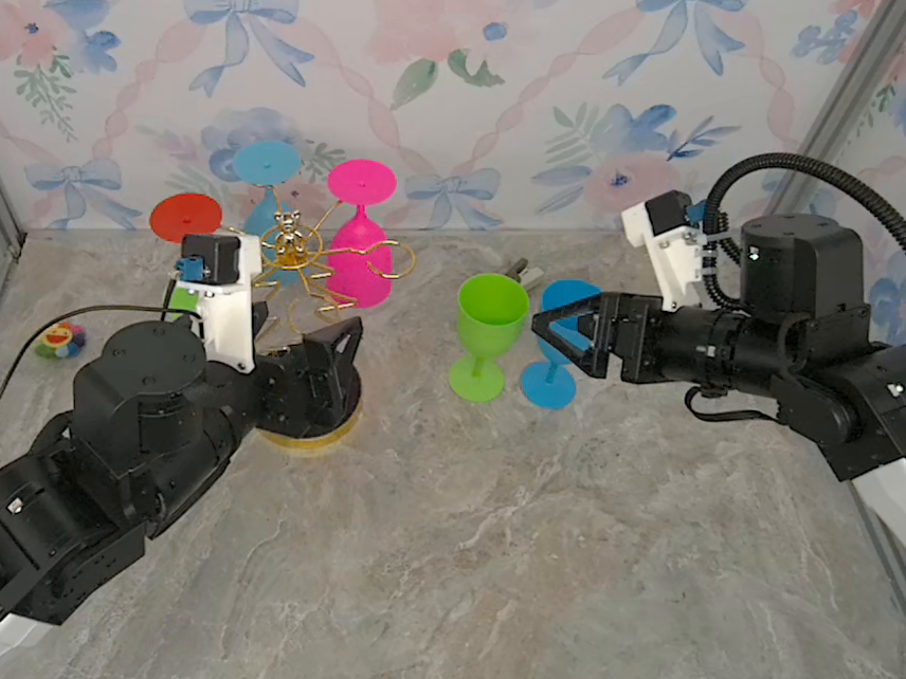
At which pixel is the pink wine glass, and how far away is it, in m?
(360, 251), 0.809 m
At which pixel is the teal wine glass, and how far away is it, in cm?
(266, 165), 88.1 cm
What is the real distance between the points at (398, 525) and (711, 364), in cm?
47.6
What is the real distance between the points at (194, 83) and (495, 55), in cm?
40.3
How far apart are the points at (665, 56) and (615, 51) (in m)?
0.068
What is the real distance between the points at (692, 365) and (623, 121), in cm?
64.0
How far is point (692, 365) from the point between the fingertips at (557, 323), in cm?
13.1
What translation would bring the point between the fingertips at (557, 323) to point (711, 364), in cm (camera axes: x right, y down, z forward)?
7.9, 2.9, -11.7
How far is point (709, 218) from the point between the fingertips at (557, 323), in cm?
15.2
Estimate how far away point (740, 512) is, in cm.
94.8
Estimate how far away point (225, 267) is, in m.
0.505
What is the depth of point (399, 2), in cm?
98.1
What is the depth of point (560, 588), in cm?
89.1
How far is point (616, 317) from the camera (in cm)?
58.6
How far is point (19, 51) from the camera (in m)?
1.023
